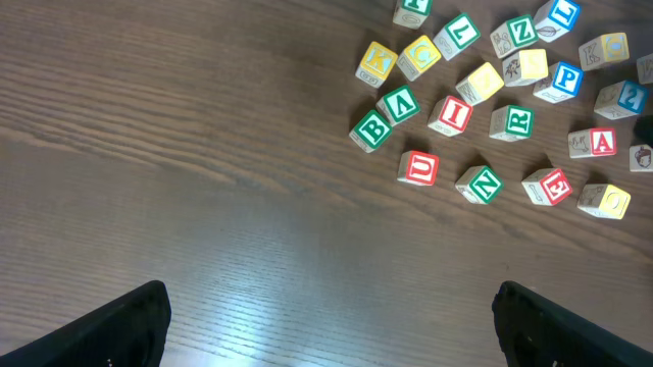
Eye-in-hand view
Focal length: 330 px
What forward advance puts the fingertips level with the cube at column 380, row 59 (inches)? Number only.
11.2
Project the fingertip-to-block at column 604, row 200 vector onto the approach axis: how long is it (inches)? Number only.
9.4
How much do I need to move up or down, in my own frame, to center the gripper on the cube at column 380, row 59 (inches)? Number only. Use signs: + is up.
1.5
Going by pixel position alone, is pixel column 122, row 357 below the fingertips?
yes
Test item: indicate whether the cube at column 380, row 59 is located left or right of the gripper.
right
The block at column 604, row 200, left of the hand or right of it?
right
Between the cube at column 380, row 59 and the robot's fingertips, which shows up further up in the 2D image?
the cube at column 380, row 59
